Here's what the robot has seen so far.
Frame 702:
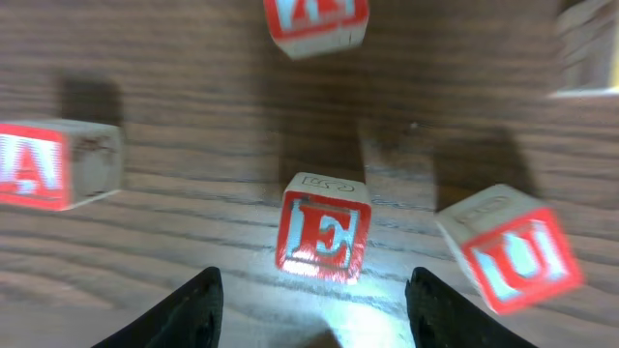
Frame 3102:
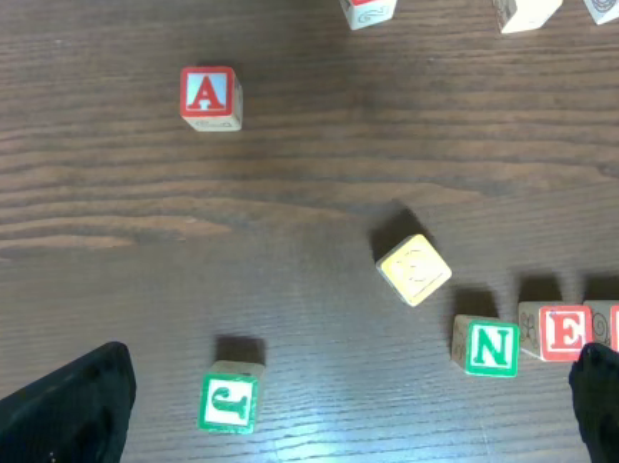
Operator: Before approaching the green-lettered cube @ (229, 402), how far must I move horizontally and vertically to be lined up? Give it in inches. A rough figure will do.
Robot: Roughly 3 inches left and 5 inches down.
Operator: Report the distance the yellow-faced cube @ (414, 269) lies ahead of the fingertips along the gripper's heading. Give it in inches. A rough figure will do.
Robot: About 6 inches, forward only.
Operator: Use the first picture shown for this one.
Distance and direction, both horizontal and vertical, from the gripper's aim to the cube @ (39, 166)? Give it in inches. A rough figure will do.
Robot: Translate 4 inches left and 1 inch up.
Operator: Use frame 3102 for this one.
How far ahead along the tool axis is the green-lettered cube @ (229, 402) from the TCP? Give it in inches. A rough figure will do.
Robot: Approx. 4 inches.
